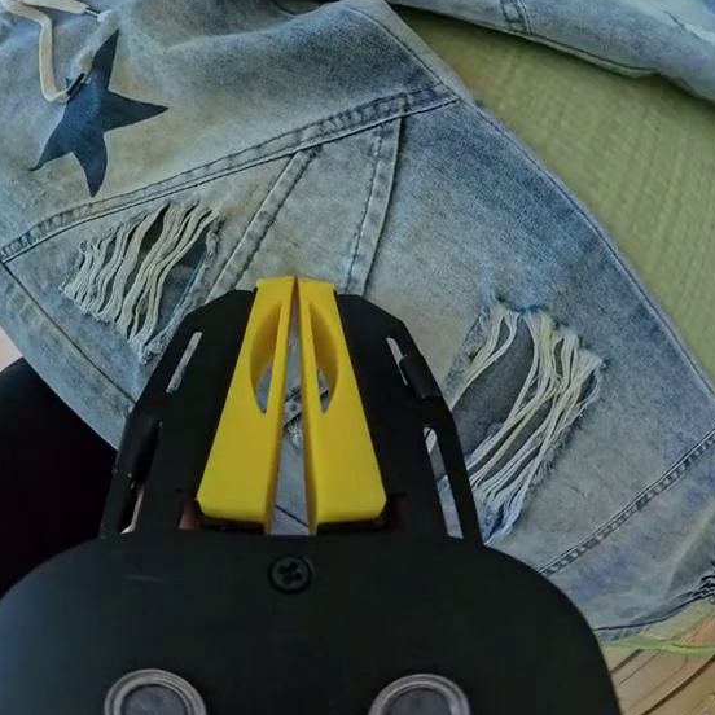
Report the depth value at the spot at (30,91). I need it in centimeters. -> Estimated at 12.6 cm.
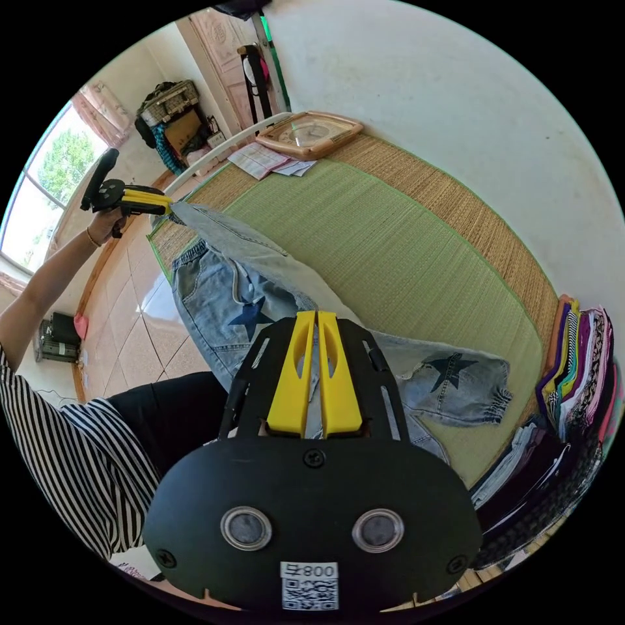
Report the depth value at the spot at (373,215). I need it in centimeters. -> Estimated at 38.2 cm.
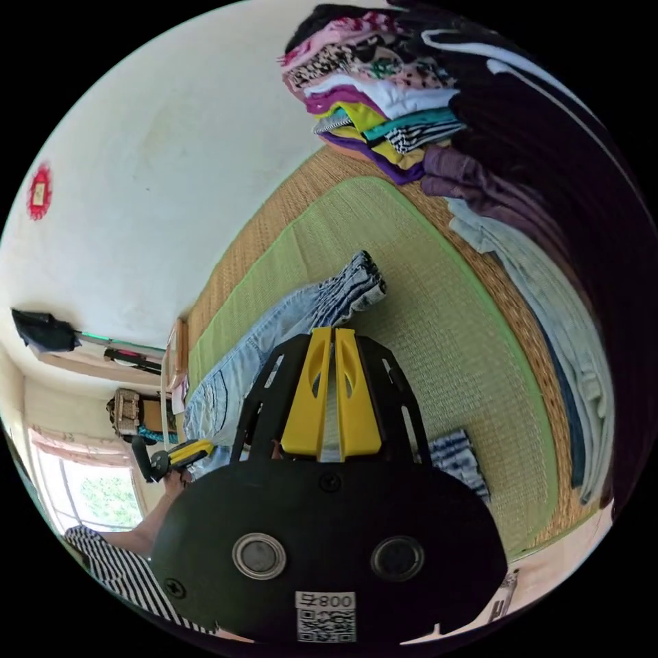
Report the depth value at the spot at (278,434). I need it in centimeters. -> Estimated at 6.1 cm.
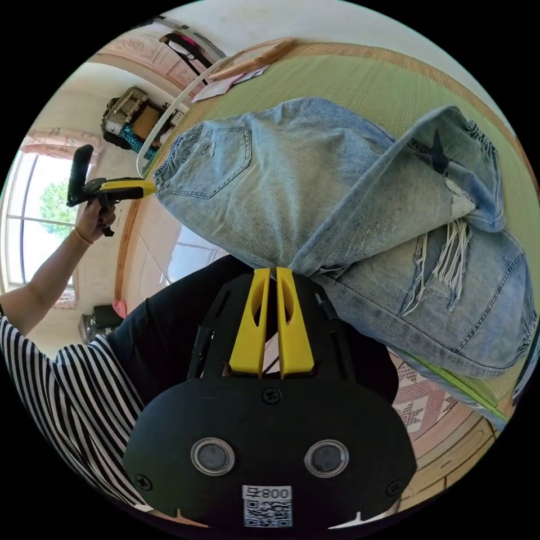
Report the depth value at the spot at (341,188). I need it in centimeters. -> Estimated at 15.2 cm.
